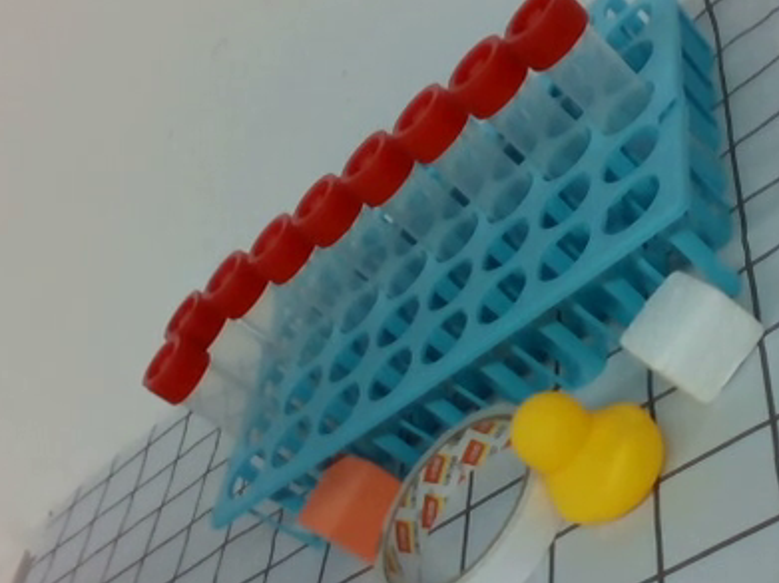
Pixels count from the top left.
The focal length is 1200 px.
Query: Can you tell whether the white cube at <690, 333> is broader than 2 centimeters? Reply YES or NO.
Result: YES
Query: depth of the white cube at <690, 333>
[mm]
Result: Roughly 388 millimeters.
